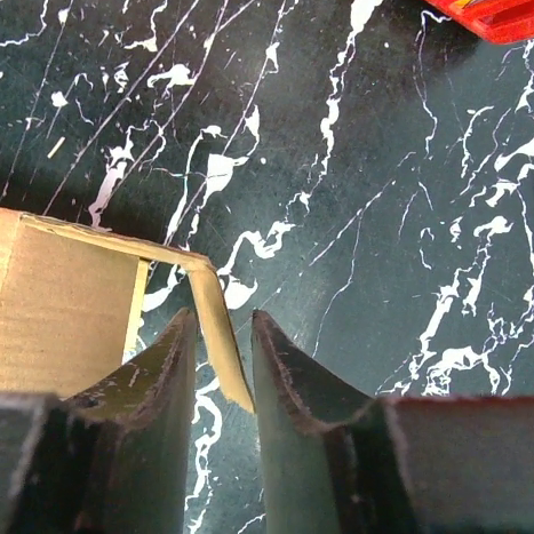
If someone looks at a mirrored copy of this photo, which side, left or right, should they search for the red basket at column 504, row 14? Left.
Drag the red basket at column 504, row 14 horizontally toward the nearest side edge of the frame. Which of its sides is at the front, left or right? Right.
